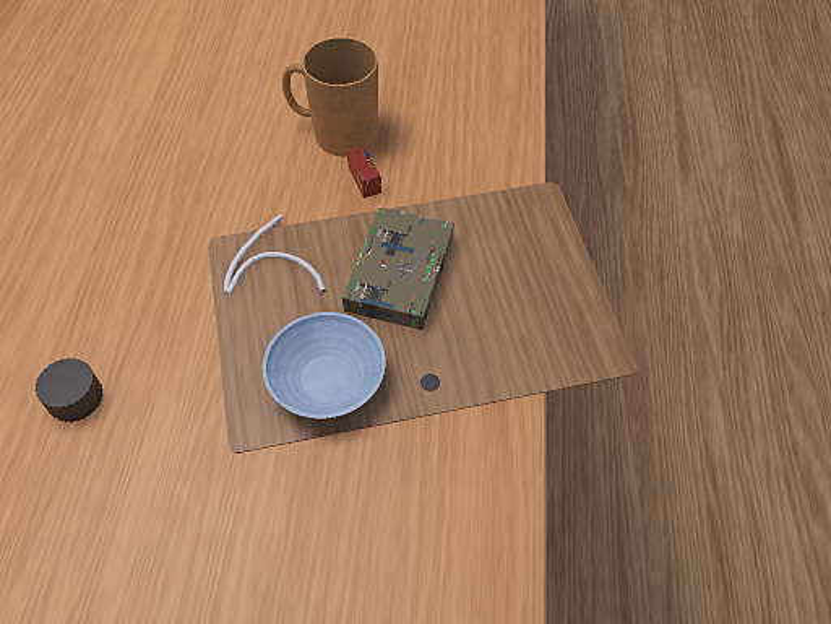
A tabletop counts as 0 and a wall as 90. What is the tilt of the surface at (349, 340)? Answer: 39°.
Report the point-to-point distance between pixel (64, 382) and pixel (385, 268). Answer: 0.336 m.
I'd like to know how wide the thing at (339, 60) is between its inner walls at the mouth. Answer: 0.082 m.
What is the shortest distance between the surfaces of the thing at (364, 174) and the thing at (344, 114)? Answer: 0.015 m.
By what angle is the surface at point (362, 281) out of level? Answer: 0°.
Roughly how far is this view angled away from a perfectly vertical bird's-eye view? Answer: 34°.
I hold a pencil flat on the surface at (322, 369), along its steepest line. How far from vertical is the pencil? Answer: 90°.
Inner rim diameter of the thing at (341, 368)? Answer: 0.113 m.
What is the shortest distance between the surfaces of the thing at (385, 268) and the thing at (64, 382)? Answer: 0.254 m.
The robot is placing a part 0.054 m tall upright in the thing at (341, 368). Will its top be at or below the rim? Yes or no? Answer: No.
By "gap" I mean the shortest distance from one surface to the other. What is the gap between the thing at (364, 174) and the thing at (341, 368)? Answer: 0.186 m.
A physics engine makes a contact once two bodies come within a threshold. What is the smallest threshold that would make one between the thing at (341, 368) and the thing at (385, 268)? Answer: 0.022 m.
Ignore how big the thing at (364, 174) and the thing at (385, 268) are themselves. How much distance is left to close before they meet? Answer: 0.042 m.
